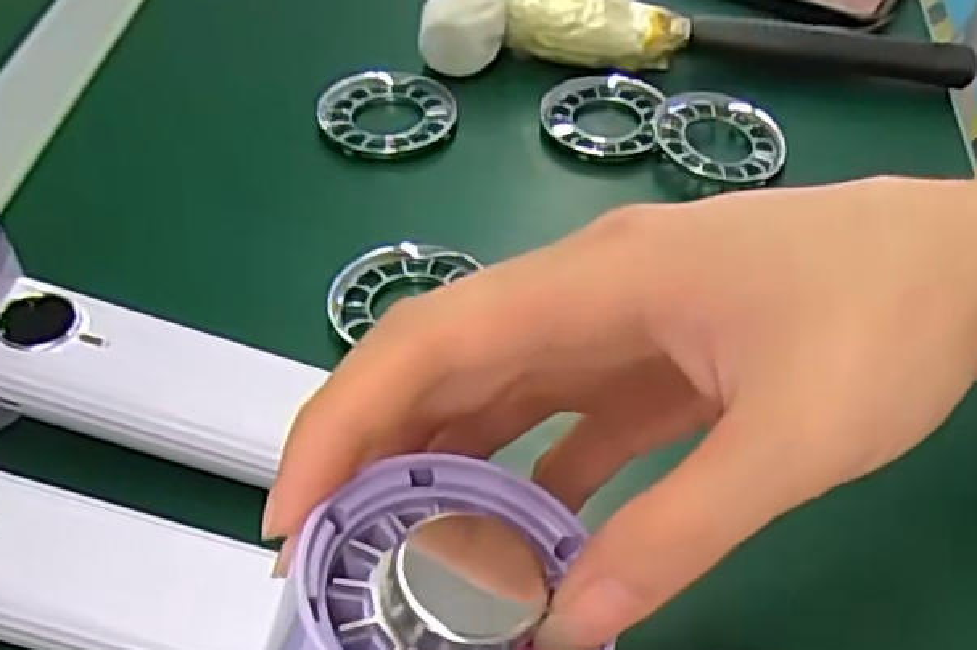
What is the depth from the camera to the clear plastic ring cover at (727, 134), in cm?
40.1
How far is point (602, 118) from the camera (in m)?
0.407
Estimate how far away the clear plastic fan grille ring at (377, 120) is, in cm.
40.2
